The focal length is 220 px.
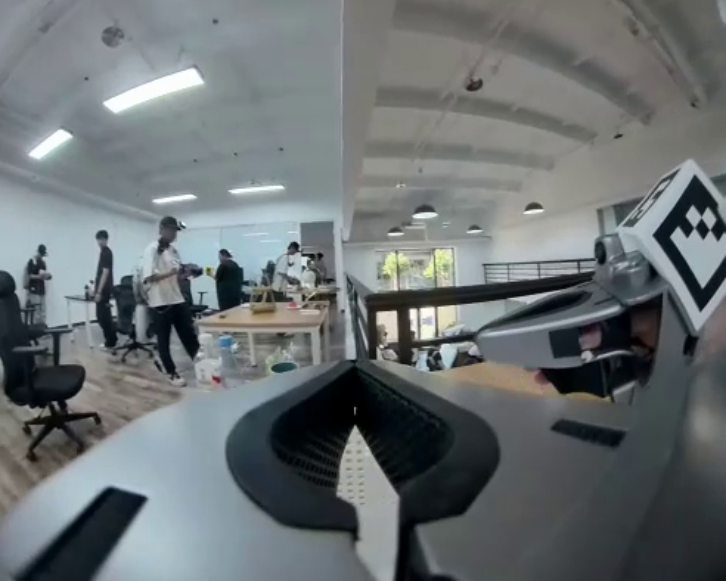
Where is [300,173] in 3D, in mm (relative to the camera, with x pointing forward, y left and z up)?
(4885, 1560, 2889)

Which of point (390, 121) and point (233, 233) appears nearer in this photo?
point (390, 121)

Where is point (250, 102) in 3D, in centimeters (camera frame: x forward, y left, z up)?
(231.2, 166.1, 270.9)

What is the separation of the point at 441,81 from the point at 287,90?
7.431 feet

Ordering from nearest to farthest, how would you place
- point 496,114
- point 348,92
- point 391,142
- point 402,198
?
point 348,92 → point 496,114 → point 391,142 → point 402,198

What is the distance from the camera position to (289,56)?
1.662 metres

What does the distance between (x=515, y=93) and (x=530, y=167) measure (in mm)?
2698

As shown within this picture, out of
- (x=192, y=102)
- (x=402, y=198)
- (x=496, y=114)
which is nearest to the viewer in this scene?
(x=192, y=102)

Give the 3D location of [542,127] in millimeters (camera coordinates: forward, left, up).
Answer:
(2946, -3577, 2997)

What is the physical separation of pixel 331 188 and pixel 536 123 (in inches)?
187.62

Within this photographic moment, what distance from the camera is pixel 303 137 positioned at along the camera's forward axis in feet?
11.384

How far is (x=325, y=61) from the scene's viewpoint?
5.970 feet

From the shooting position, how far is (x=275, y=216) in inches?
193.05

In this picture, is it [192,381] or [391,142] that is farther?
[391,142]

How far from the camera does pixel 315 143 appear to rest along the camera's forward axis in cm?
374.1

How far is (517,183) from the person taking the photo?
5.223 metres

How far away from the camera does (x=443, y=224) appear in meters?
6.131

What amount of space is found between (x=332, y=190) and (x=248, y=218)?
7.201ft

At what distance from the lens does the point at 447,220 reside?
6.120m

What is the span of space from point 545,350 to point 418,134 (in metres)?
4.704

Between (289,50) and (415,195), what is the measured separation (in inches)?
186.15

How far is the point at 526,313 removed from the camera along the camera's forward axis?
0.164 metres
